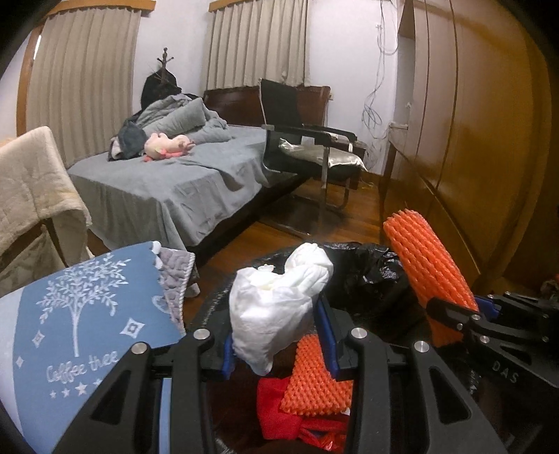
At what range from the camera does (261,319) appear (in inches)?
3.08

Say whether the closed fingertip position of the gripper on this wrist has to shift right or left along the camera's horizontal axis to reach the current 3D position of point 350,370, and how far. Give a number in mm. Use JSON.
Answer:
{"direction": "right", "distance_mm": 25}

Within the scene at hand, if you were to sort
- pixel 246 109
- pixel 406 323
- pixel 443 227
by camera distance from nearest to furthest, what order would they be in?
pixel 406 323
pixel 443 227
pixel 246 109

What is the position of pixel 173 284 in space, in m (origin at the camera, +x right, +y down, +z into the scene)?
(-0.199, 0.087, 0.361)

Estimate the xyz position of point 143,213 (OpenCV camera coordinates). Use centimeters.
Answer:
(-53.0, -9.4, 70.7)

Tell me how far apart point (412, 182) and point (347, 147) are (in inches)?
28.82

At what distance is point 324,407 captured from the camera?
0.616ft

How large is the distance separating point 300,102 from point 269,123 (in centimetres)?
131.2

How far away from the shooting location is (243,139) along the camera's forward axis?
151.6 centimetres

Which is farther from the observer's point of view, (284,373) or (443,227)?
(443,227)

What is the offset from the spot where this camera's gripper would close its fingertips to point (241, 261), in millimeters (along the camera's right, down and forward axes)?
(-189, 81, 933)

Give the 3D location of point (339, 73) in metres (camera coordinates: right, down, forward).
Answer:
(0.652, -1.808, 1.767)

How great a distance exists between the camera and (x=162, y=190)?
0.68 meters

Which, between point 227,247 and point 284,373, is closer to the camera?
point 284,373

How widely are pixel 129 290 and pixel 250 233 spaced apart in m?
1.04

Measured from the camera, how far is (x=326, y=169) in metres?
0.99

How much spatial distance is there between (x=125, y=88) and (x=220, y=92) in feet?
4.31

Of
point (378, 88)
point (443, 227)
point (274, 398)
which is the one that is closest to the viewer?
point (274, 398)

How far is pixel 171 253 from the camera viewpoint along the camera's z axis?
0.39m

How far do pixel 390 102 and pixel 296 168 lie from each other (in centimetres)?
163.5

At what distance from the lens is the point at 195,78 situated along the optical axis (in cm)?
230.3

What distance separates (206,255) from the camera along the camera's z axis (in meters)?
1.00

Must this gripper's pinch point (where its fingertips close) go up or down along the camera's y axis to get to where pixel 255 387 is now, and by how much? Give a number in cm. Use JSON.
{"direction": "down", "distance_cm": 15.5}

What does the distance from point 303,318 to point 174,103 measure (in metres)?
1.73

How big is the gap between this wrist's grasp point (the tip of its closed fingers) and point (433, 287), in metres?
0.12

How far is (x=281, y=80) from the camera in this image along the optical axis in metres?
2.00

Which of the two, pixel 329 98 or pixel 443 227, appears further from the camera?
pixel 329 98
